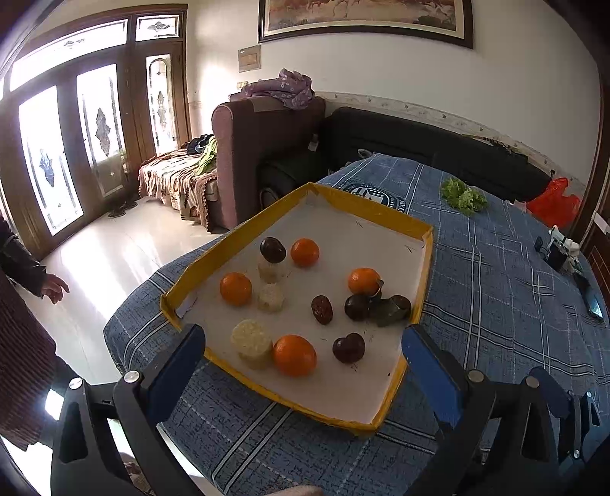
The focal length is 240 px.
Give me the depth of the point at [174, 276].
[1] 0.50 m
[2] 0.27 m
[2]
Checking: how far is the point at [412, 111] from my camera right now?
[1] 2.50 m
[2] 0.40 m
[3] 1.36 m
[4] 0.74 m
[3]
Of the point at [378, 136] and the point at [288, 448], which sits deeper in the scene?
[1] the point at [378, 136]
[2] the point at [288, 448]
[1]
How far is the point at [194, 202] from where the picture was taken?
[1] 1.62 m
[2] 2.38 m
[3] 3.50 m
[1]
farther from camera: the point at [186, 139] or the point at [419, 246]?
[1] the point at [419, 246]
[2] the point at [186, 139]
[2]
Judging from the image, how far is the point at [419, 246] from the point at [412, 111]?
[1] 0.98 m
[2] 1.59 m
[2]
